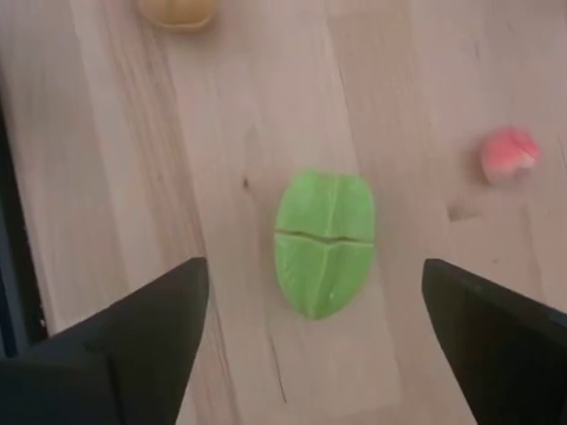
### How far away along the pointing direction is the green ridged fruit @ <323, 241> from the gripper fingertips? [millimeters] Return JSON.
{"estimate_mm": 66}

